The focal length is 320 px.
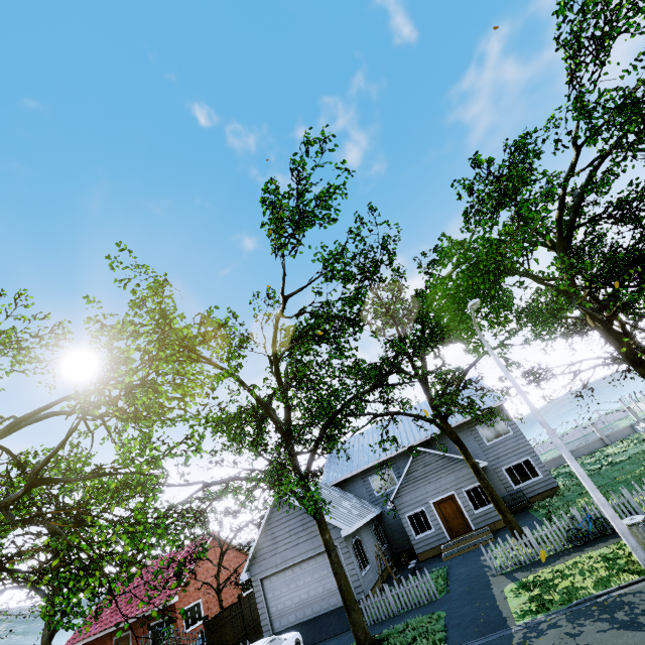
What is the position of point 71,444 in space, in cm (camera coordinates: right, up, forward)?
(-1136, -553, 1457)

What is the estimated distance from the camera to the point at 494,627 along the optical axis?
984 centimetres

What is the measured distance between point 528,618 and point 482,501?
1102 cm

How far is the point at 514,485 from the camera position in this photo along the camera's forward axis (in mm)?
21812

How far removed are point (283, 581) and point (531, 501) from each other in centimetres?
1640

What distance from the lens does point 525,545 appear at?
14.3 m

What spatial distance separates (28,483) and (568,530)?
1768 cm

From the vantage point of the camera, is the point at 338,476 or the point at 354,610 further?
the point at 338,476

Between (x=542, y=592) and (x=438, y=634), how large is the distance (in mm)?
3670

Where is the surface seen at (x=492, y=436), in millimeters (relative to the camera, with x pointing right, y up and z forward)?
(12234, -8241, 23234)

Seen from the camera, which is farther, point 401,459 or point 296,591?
point 401,459

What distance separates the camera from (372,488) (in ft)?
81.5

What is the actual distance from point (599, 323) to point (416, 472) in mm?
14539

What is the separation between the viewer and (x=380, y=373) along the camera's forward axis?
20.7 metres

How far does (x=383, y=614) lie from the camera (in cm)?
1423

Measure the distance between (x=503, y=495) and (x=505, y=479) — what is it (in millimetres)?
1037

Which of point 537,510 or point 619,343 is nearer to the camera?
point 619,343

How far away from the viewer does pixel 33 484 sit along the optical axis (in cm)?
702

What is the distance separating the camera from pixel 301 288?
1216 centimetres

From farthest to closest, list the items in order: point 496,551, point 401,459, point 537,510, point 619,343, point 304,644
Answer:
1. point 401,459
2. point 537,510
3. point 304,644
4. point 496,551
5. point 619,343

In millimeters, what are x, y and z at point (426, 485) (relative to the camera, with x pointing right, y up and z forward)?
(6802, -10614, 21031)

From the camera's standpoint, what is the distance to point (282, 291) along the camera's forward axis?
12.5m

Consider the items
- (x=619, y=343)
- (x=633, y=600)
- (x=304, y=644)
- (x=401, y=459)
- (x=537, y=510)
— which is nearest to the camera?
(x=633, y=600)
